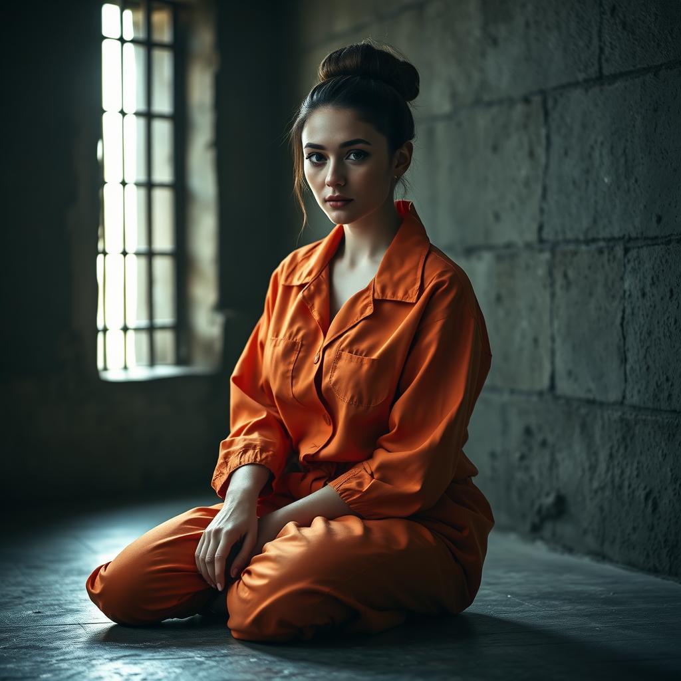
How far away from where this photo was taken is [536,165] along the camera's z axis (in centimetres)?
364

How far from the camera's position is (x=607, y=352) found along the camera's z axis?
3.36 metres

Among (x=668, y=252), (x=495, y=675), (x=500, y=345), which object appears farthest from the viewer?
(x=500, y=345)

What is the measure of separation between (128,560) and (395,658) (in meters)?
0.73

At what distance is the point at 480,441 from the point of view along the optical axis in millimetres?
4004

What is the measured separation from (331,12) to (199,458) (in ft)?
7.84

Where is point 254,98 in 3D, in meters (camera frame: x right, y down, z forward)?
(-0.47, -1.31, 5.14)

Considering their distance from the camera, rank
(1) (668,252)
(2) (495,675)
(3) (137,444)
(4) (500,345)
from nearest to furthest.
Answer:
(2) (495,675)
(1) (668,252)
(4) (500,345)
(3) (137,444)

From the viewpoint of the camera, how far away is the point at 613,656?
233 cm

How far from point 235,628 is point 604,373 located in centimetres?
168

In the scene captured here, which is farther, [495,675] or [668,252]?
[668,252]

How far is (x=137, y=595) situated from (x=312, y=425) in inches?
25.1

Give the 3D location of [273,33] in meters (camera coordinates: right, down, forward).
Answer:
(-0.37, -1.68, 5.18)

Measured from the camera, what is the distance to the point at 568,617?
8.82 ft

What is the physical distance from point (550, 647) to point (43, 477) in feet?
9.20

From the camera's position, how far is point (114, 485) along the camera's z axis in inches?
183

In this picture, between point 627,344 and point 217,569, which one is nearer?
point 217,569

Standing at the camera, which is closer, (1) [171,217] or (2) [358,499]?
(2) [358,499]

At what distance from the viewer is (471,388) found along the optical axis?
96.5 inches

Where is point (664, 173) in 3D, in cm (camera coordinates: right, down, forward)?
(106, -55, 311)

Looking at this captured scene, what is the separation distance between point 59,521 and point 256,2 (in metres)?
2.89

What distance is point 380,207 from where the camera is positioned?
2.66 meters

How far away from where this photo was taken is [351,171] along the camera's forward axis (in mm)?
2504
